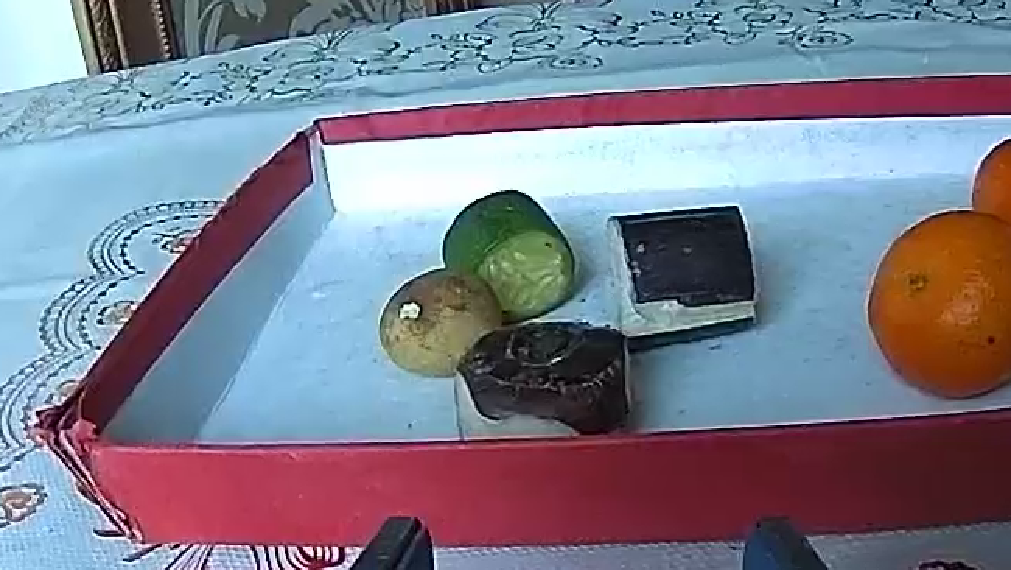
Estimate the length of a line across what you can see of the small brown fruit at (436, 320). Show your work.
Physical size ≈ 3.2 cm
Edges: (393, 364), (480, 277)
Apparent size = √((480 − 393)² + (364 − 277)²) = 123 px
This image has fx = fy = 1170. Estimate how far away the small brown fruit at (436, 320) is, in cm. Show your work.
Depth = focal length × physical size / apparent size = 1170 × 3.2 / 123 = 30.4 cm
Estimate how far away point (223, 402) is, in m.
0.30
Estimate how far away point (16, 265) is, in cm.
40.2
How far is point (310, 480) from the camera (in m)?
0.23
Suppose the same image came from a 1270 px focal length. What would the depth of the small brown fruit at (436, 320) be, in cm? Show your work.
Depth = focal length × physical size / apparent size = 1270 × 3.2 / 123 = 33.0 cm
